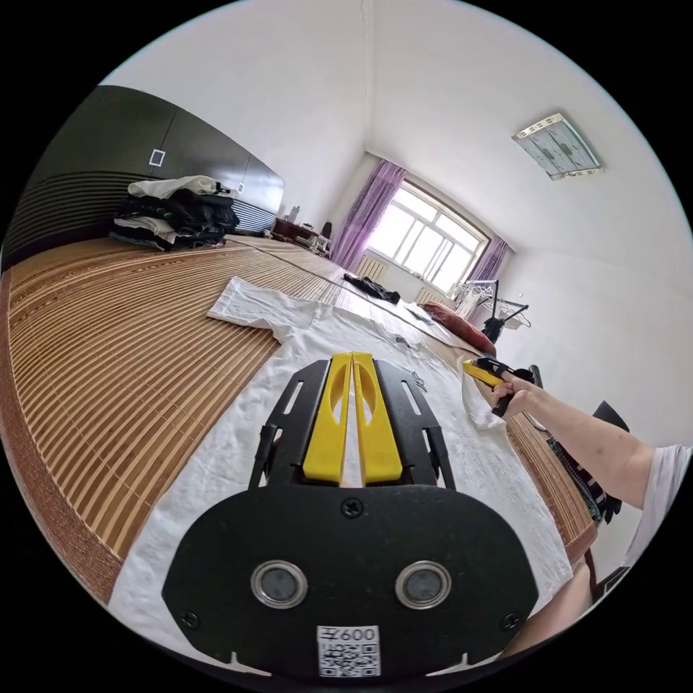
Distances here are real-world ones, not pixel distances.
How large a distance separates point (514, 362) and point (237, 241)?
4765 millimetres

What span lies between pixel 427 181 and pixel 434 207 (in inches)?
28.62

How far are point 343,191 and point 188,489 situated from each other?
5.347 meters

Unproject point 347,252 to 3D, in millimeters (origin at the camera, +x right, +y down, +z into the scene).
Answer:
(-20, -2317, 4449)

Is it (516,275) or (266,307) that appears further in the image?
(516,275)

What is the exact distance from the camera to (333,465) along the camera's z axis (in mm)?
65

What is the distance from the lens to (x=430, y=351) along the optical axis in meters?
0.810

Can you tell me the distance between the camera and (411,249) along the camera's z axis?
467.9cm

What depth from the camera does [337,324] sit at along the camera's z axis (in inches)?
24.36

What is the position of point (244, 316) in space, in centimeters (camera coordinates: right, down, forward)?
(-22.6, -7.7, 40.7)

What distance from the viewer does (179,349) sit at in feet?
0.804

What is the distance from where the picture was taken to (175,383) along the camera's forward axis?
201 mm

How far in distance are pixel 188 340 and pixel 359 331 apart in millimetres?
490

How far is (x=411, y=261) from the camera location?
15.810 ft

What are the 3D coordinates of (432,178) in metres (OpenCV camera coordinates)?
(1.892, -3.910, 3.398)

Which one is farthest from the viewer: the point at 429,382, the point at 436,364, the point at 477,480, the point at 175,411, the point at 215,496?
the point at 436,364

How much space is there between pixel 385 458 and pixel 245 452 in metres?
0.186

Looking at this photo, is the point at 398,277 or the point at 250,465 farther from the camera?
the point at 398,277

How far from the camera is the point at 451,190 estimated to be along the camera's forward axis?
3.454 m

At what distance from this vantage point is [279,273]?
0.788 m

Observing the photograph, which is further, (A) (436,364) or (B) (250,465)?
(A) (436,364)

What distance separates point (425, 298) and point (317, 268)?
4412mm

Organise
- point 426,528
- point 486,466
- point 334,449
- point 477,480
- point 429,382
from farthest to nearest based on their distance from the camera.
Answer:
point 429,382, point 486,466, point 477,480, point 334,449, point 426,528
